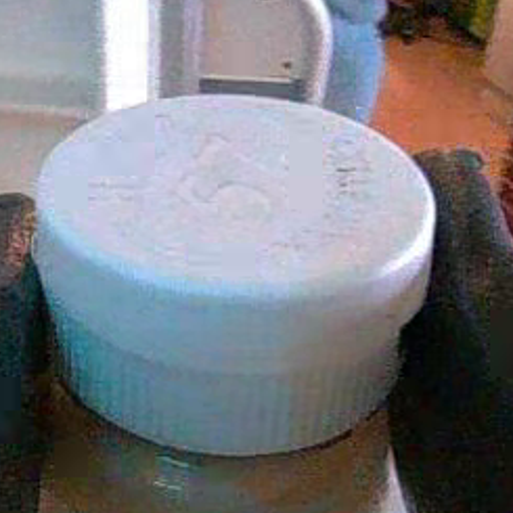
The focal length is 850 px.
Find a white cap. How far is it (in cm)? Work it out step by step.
Pixel: (231, 246)
Endpoints: (40, 275), (426, 275)
Span in pixels = 426 - 40 = 386 px
Real span ≈ 3.4 cm
Depth = focal length × real span / span in pixels = 850 × 3.4 / 386 = 7.5 cm
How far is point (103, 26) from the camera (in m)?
0.634
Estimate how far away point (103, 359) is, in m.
0.074
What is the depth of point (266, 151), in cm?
8.5
